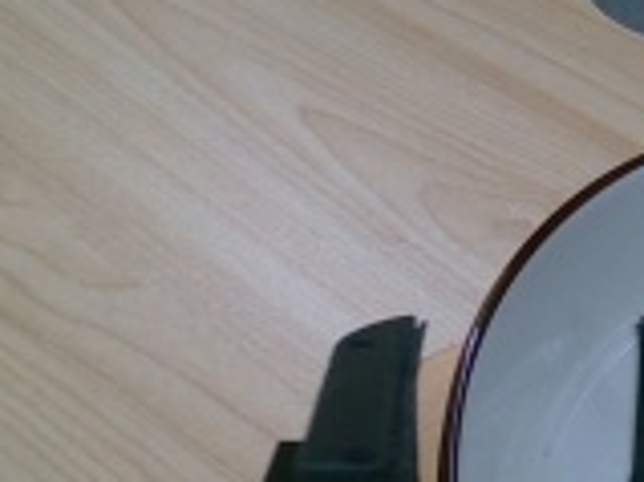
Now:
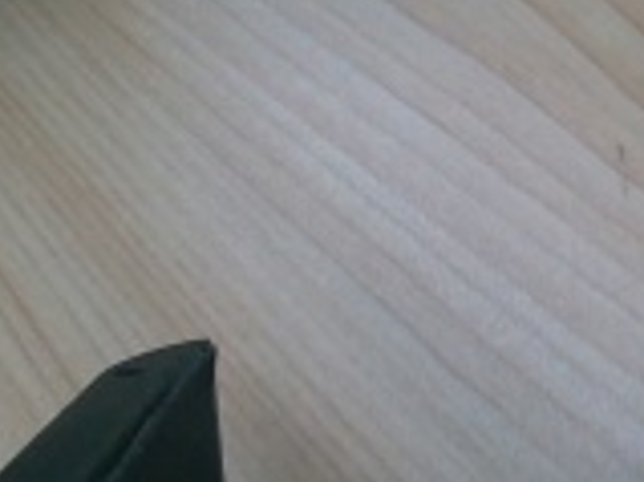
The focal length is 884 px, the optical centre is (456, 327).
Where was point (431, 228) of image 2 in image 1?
out of view
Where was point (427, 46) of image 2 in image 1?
out of view
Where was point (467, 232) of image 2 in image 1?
out of view
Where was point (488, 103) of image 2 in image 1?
out of view
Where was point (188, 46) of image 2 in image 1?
out of view
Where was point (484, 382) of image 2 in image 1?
out of view
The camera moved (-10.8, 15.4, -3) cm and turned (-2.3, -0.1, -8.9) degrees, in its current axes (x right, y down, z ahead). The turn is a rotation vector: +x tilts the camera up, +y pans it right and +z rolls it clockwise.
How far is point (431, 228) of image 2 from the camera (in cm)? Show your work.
Same point in image 1: out of view, so can't triangulate
Depth ~ 13.3 cm
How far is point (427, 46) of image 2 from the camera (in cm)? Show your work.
Same point in image 1: out of view, so can't triangulate
Depth ~ 15.0 cm
